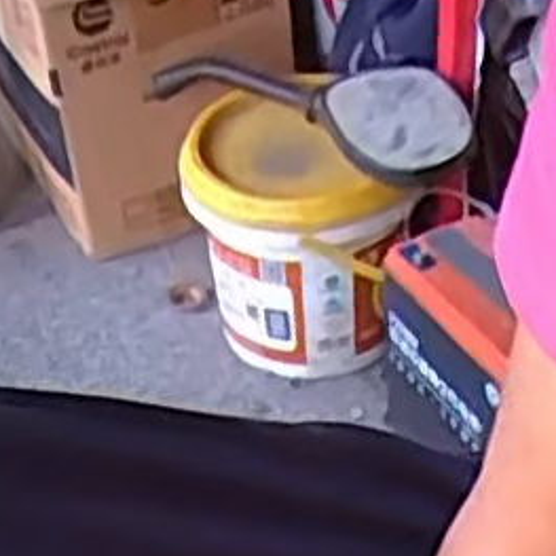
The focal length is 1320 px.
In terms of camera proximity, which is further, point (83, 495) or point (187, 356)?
point (187, 356)

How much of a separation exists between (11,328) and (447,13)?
420 mm

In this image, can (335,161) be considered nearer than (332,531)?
No

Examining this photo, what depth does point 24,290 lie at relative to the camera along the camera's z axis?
3.562ft

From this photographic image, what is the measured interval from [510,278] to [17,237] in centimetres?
87.1

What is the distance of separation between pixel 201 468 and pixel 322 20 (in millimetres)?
742

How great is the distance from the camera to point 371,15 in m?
0.95

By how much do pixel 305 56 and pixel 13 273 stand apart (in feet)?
0.97

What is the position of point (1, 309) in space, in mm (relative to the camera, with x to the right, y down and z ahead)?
(-222, 26, 1070)

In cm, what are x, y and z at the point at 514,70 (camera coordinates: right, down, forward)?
(16.3, -14.2, 92.3)

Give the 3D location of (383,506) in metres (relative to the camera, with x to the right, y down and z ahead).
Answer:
(0.029, 0.063, 0.362)

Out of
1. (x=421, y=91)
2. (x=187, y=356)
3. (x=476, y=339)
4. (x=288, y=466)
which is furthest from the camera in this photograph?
(x=187, y=356)

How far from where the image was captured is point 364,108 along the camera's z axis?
905 millimetres

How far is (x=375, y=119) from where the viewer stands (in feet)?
2.93

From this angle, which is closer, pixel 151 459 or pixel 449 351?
pixel 151 459

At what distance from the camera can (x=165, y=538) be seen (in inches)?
13.09

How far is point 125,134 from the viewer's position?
1047mm

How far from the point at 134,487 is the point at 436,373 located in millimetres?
493

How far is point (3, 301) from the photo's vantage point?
1076mm

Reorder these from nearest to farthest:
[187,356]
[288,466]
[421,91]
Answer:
[288,466] < [421,91] < [187,356]

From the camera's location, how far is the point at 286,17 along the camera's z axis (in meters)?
1.06

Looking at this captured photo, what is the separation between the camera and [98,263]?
1112mm

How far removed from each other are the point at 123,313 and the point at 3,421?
742mm
